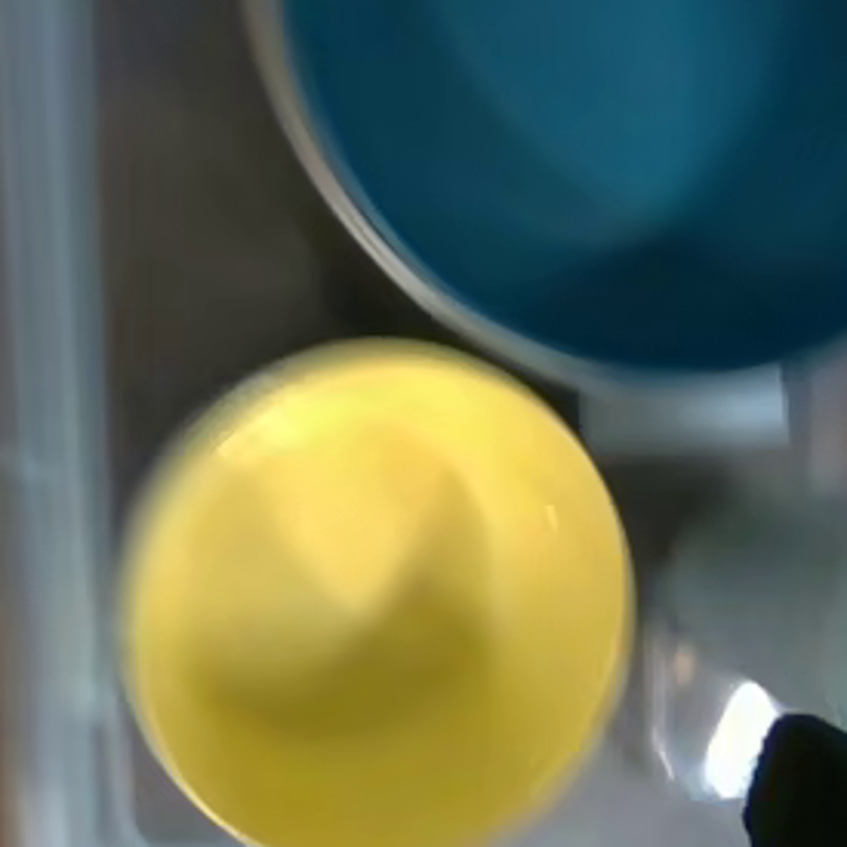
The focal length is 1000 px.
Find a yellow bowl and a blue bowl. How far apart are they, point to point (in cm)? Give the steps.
Yellow bowl: at (377, 571), depth ≈ 28.9 cm
Blue bowl: at (663, 75), depth ≈ 27.4 cm
Gap in the image plane ≈ 15.9 cm
Depth gap = 28.9 − 27.4 = 1.5 cm
Total distance = √(gap in the image plane² + depth gap²) = √(15.9² + 1.5²) = 16.0 cm
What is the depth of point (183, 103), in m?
0.277
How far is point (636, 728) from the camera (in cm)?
32.1
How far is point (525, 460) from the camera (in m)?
0.253
